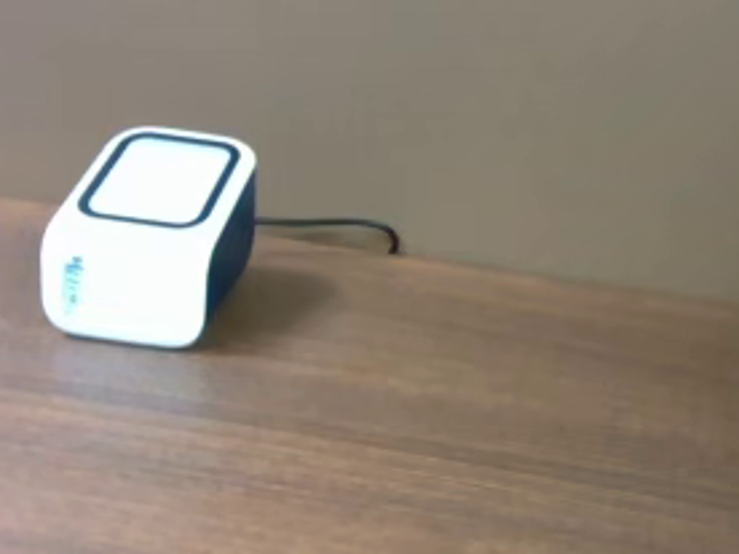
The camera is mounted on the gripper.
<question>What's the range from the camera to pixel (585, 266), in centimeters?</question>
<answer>It's about 62.0 cm away.</answer>
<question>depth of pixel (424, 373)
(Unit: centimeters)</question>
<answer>Depth: 49.6 cm.</answer>
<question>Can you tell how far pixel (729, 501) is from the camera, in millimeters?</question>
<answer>Its depth is about 396 mm.</answer>
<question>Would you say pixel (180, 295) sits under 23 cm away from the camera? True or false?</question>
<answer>False.</answer>
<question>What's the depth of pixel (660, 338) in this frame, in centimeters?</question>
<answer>Somewhere near 54.9 cm.</answer>
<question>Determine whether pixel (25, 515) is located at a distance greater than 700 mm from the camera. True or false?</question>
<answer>False.</answer>
